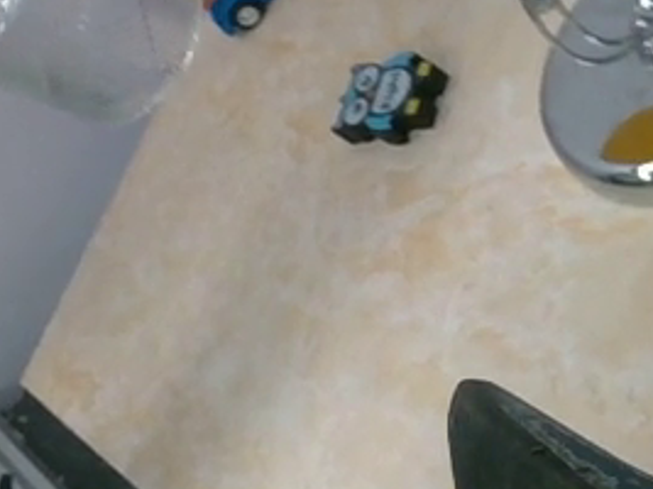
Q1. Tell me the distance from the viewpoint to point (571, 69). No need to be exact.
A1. 55 cm

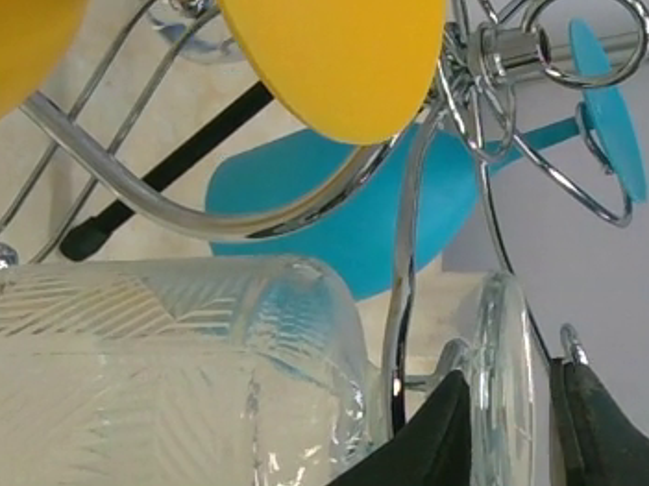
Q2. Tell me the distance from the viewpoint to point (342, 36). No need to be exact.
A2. 13 cm

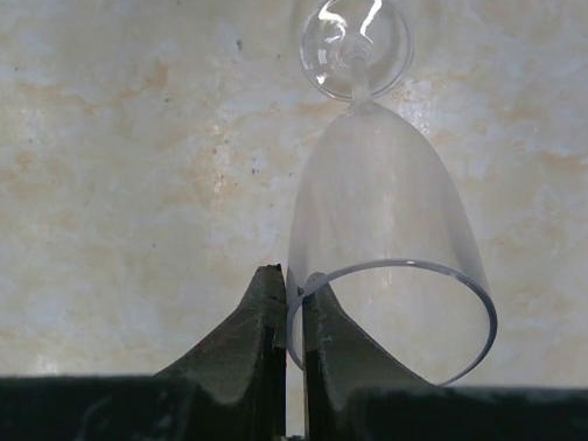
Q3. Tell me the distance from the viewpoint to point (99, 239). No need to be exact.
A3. 37 cm

